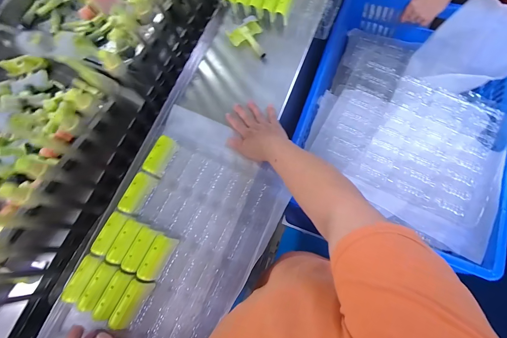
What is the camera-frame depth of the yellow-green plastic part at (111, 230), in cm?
47.7
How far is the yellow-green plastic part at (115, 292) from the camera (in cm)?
44.7
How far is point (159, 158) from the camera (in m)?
0.516
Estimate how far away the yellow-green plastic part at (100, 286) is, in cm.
45.1
